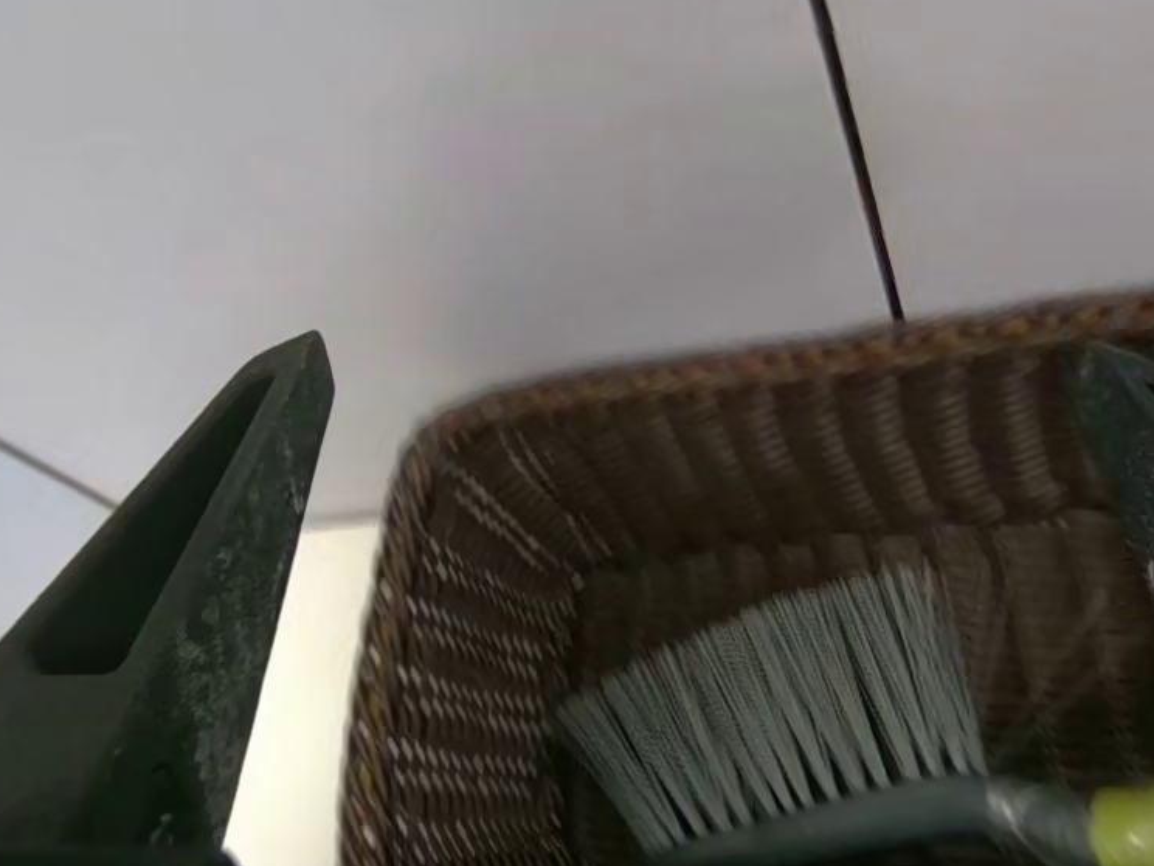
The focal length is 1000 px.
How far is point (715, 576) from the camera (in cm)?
41.3
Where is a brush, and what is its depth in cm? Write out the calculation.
Pixel: (779, 742)
Opposite edges: (915, 845), (924, 568)
Apparent size = √((924 − 915)² + (845 − 568)²) = 277 px
Real size ≈ 7.6 cm
Depth = focal length × real size ÷ apparent size = 1000 × 7.6 ÷ 277 = 27.4 cm
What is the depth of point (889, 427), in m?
0.347
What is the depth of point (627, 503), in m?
0.399
